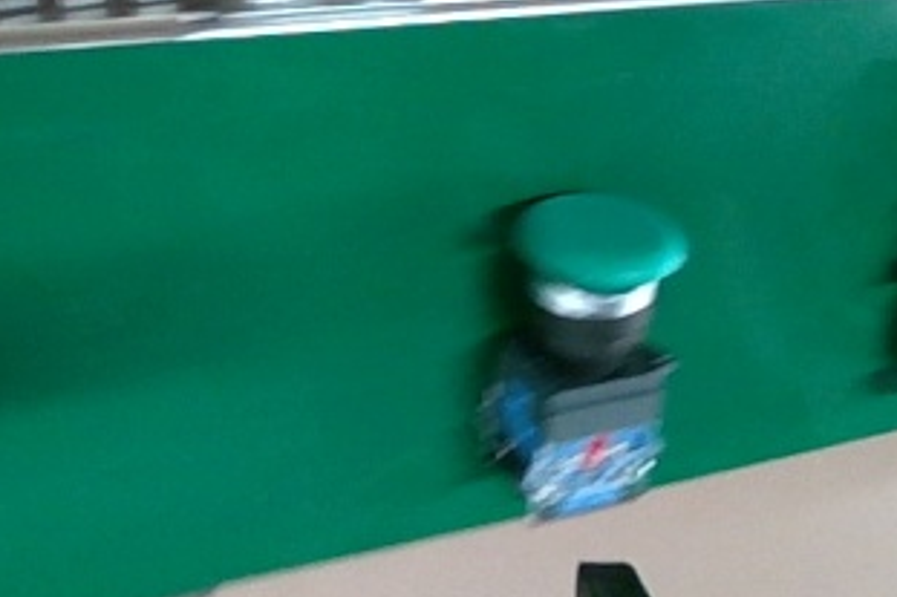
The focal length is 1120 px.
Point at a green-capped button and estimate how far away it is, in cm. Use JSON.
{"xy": [598, 243], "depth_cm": 27.4}
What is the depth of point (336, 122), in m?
0.250
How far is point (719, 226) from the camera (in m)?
0.300
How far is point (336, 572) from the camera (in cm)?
40.0
